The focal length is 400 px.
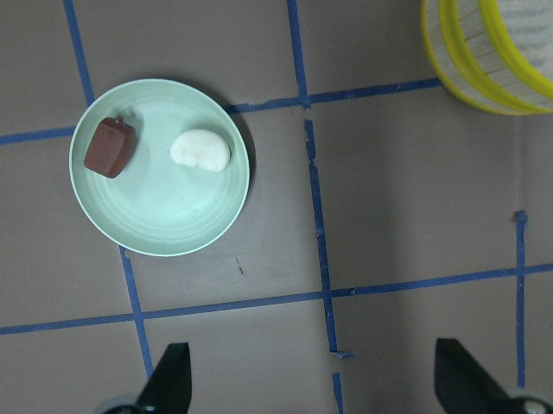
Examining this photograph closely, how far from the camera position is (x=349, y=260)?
49.2 centimetres

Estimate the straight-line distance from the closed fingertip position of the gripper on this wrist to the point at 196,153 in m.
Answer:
0.301

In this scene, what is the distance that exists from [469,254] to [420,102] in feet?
0.637

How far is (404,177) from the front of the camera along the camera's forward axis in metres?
0.470

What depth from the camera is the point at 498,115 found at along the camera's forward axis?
454 mm

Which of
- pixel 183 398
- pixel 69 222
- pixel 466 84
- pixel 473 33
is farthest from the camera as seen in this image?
pixel 69 222

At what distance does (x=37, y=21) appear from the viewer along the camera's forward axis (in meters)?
0.433

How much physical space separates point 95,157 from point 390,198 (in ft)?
1.089

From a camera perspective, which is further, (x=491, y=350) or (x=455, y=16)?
(x=491, y=350)

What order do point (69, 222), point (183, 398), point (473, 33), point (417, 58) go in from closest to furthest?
point (183, 398), point (473, 33), point (417, 58), point (69, 222)

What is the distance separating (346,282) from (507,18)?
320 mm

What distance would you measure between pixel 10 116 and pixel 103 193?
0.135 m

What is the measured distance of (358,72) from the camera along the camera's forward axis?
0.445m

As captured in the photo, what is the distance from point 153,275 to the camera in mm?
496

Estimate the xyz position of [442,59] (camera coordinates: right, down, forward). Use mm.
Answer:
(169, -153, 412)

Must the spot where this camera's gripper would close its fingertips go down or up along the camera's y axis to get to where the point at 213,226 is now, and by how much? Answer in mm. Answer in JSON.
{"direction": "up", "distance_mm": 37}

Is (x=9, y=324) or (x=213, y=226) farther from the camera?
(x=9, y=324)

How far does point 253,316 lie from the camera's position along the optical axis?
20.00 inches

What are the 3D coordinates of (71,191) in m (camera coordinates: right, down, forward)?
(-0.245, -0.020, 0.473)

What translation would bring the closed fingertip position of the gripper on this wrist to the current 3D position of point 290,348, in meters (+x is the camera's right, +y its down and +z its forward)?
(0.003, 0.124, 0.358)

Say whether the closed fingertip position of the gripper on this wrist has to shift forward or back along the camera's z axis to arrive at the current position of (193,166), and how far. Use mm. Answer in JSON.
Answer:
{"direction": "forward", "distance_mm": 263}

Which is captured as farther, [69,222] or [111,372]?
[111,372]

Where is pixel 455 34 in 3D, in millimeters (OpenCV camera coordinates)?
(163, -160, 368)

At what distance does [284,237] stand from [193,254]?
11.3 centimetres

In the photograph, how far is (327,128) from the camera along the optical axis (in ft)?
1.502

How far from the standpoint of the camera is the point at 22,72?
44.4 cm

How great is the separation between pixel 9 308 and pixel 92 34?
353 mm
